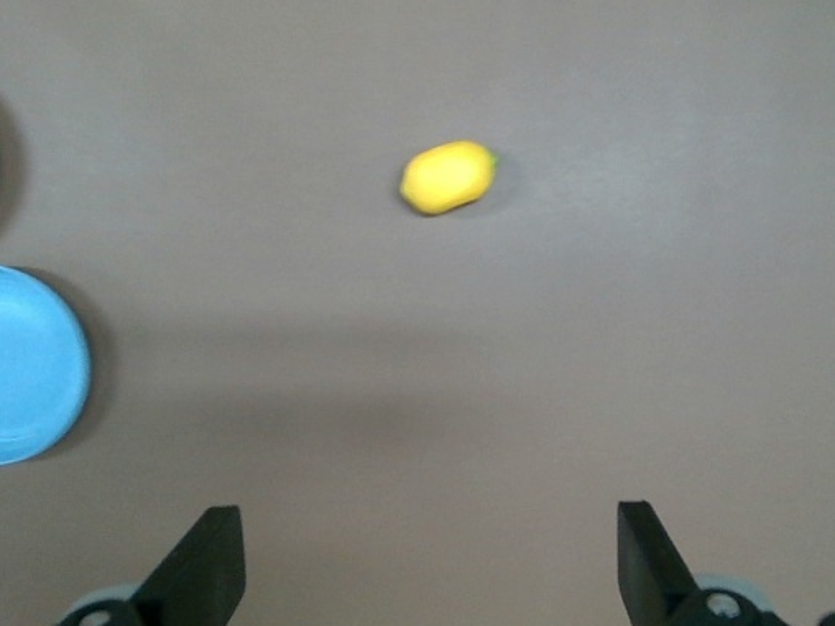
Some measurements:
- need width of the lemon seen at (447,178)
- 58 mm
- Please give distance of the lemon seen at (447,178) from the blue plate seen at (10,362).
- 476 mm
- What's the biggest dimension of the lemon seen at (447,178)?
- 96 mm
